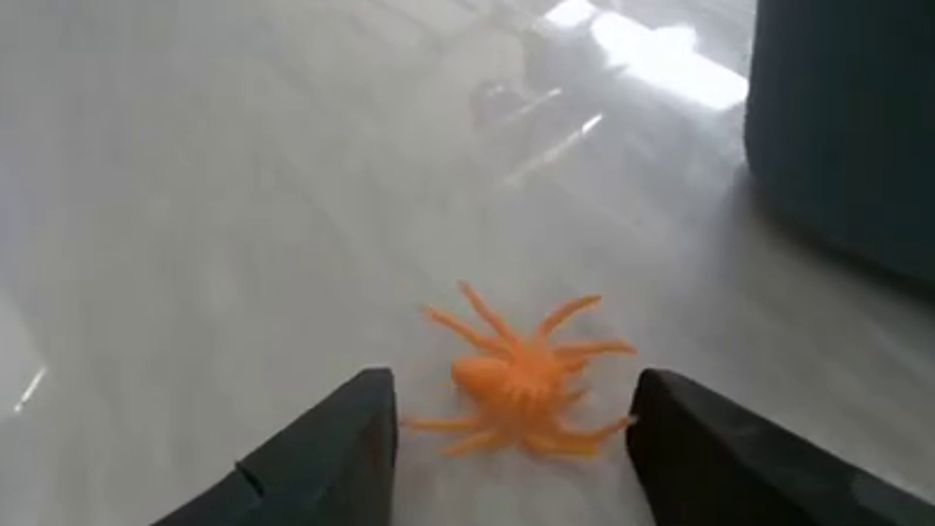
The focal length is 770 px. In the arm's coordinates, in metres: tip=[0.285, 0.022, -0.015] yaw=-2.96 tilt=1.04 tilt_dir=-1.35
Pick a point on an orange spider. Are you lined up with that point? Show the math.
Orange spider: pixel (518, 388)
Going straight down, the gripper lands at: (538, 431)
Error right in the picture ≈ -0.003 m
Error up in the picture ≈ 0.006 m
Picture right, in the arm's axes = (cos(yaw), sin(yaw)) = (cos(-2.96), sin(-2.96)) = (-0.984, -0.181)
Picture up, in the arm's axes = (-sin(yaw), cos(yaw)) = (0.181, -0.984)
Move = error right · picture right + error up · picture up = -0.003 · (-0.984, -0.181) + 0.006 · (0.181, -0.984) = (0.004, -0.005) m
Goal = tip + move = (0.285, 0.022) + (0.004, -0.005) = (0.289, 0.017) m
Distance to move = √(0.004² + (-0.005)²) = 0.006 m
Lined up (within 0.02 m)? 0.006 < 0.02, so yes
